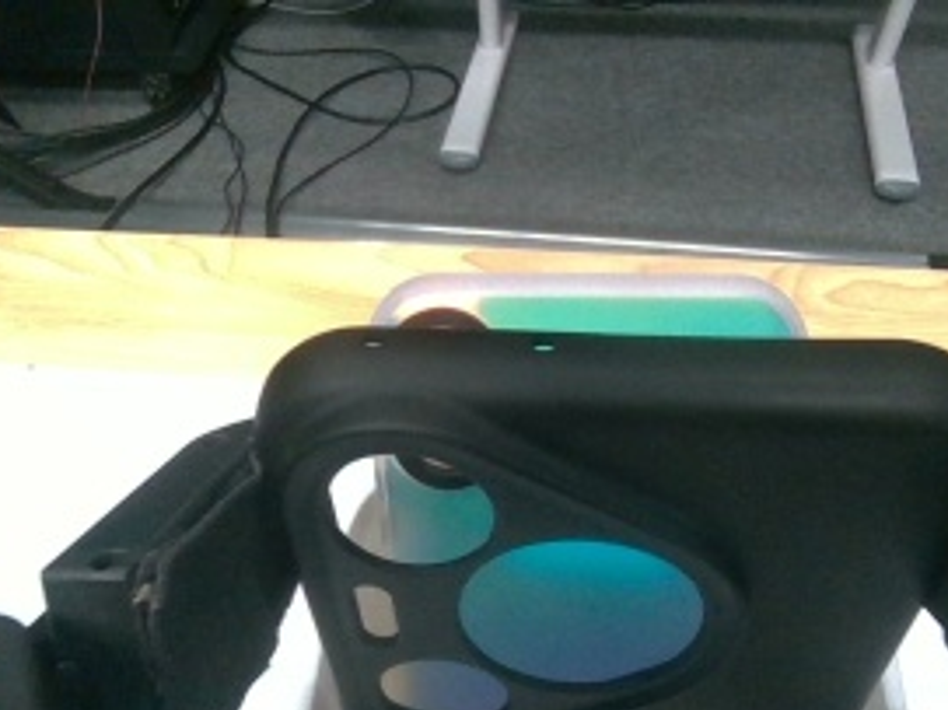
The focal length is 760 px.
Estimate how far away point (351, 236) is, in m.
1.271
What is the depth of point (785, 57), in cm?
152.8
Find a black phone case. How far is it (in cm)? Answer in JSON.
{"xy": [785, 463], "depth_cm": 7.5}
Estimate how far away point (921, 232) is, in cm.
124.4
